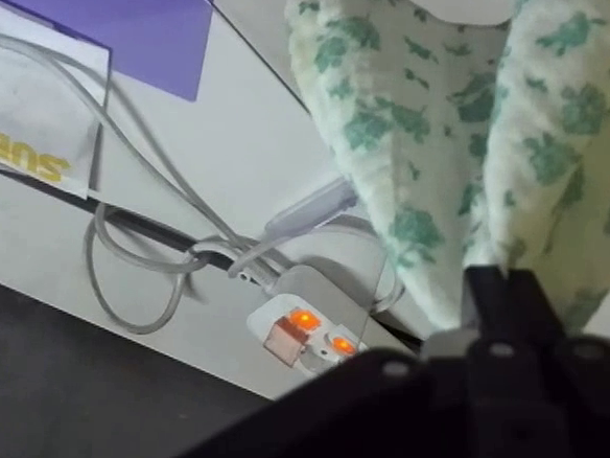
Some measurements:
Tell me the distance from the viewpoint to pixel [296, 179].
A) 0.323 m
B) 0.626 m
B
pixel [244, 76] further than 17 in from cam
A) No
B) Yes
B
